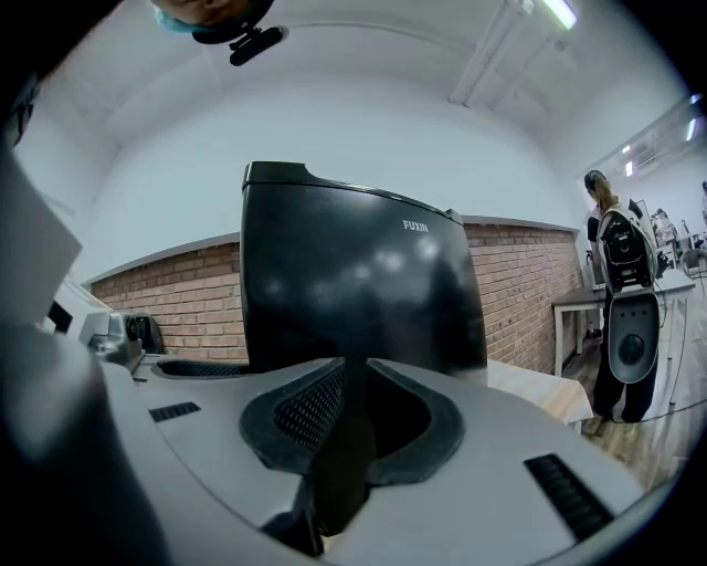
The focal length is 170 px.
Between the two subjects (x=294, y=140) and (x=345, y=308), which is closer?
(x=345, y=308)

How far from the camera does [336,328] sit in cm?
15.0

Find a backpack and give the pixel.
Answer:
(620,275)

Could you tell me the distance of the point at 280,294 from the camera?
0.458 feet

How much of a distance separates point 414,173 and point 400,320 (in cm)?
91.2

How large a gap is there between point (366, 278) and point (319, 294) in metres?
0.05

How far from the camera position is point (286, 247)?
0.15 m

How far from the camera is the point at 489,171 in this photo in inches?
35.26

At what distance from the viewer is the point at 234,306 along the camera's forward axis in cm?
70.5

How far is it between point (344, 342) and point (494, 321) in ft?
3.69

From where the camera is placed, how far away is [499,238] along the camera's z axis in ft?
3.09

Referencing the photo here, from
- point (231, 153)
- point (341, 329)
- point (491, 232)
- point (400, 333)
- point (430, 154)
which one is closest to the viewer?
point (341, 329)

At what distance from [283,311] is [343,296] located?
5.6 centimetres

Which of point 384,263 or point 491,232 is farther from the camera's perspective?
point 491,232

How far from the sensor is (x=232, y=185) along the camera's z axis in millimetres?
660

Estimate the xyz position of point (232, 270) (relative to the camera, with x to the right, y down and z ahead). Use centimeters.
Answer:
(-61.5, -4.4, 73.3)

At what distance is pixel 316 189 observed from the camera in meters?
0.17

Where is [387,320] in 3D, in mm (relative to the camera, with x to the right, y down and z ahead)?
(35, 44, 173)
